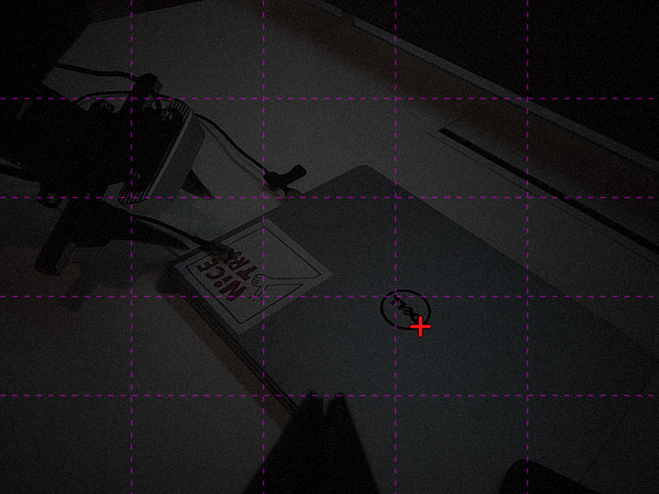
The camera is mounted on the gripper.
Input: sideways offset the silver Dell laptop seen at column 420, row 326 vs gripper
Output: Should be 1.4 in to the right.
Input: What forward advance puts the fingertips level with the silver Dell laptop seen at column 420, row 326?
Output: Around 9.6 in to go.
